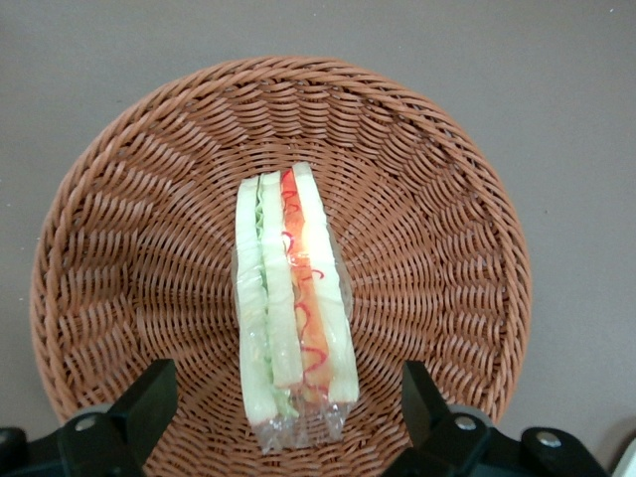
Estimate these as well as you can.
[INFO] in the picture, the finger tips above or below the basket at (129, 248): Below
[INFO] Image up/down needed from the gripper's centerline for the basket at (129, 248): Up
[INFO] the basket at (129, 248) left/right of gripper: Left
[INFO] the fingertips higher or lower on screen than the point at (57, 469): Higher
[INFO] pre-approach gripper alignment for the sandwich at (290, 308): 0.1 cm left / 2.1 cm up
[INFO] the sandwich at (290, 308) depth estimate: 17.5 cm
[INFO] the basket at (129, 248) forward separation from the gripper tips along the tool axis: 10.0 cm
